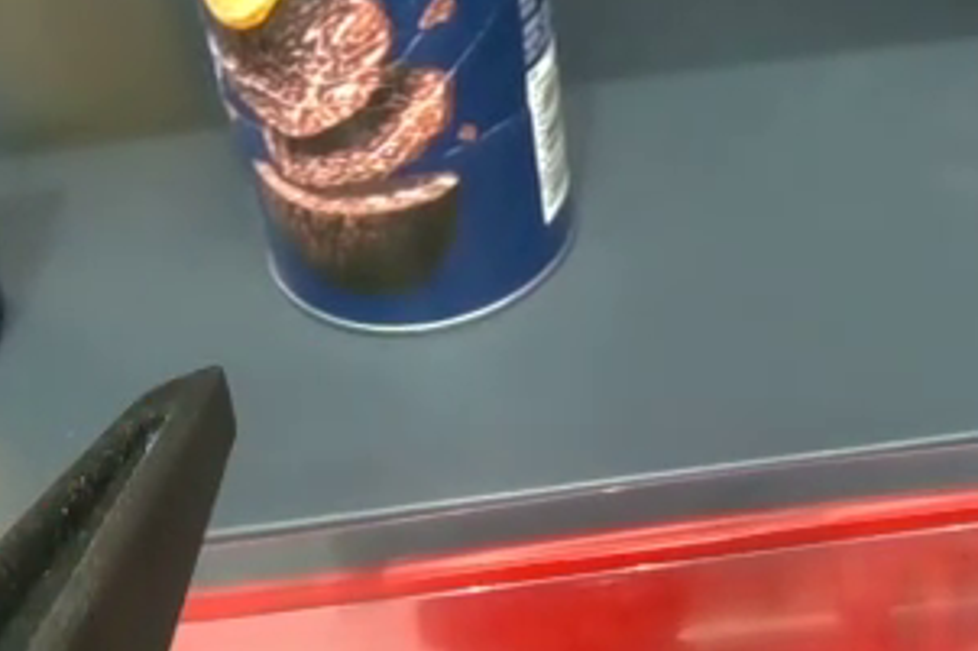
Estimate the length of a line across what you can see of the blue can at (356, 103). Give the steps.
Physical span ≈ 6.1 cm
Opposite edges: (228, 109), (561, 95)
Span in pixels = √((561 - 228)² + (109 - 95)²) = 333 px
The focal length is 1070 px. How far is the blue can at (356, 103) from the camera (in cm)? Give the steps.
Distance from the camera = focal length × physical span / span in pixels = 1070 × 6.1 / 333 = 19.6 cm
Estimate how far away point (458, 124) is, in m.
0.184
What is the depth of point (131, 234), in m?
0.245
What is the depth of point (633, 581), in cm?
18.4
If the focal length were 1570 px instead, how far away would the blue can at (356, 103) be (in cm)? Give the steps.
Distance from the camera = focal length × physical span / span in pixels = 1570 × 6.1 / 333 = 28.8 cm
